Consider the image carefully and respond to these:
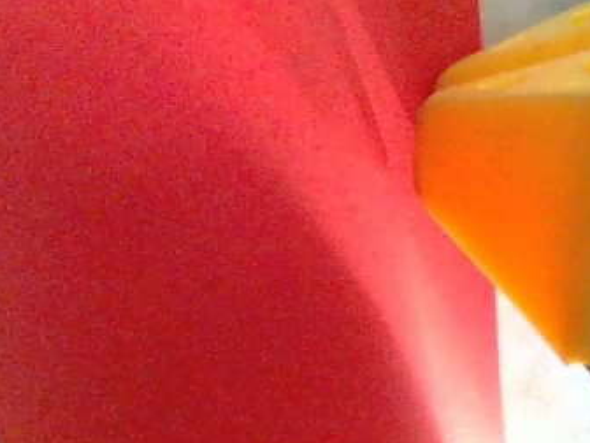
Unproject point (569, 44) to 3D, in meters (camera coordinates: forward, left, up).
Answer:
(0.099, -0.040, 0.026)

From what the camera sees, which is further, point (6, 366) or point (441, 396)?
point (441, 396)

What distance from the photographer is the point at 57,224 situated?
0.08 m

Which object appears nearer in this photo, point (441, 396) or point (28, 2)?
point (28, 2)

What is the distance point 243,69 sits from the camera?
94 mm

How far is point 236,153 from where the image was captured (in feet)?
0.31

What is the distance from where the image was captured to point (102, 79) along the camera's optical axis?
83 mm

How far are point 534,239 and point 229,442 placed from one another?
0.157 feet

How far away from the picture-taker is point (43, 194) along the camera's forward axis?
0.08 metres

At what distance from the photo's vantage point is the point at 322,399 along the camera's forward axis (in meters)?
0.10

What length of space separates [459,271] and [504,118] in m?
0.04

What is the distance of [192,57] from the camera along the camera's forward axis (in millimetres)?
90

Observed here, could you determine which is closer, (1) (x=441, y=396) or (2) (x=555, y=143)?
(2) (x=555, y=143)

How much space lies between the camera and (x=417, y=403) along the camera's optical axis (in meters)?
0.12

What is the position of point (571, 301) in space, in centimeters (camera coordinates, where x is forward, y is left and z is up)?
(7.5, -3.1, -0.9)

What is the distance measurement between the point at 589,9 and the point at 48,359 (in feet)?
0.32

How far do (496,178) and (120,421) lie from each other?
5.4 cm

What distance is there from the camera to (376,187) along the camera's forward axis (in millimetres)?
108

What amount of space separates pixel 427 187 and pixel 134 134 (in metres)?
0.04

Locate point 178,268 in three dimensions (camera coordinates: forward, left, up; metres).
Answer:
(0.090, 0.015, -0.006)

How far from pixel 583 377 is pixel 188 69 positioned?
111 mm
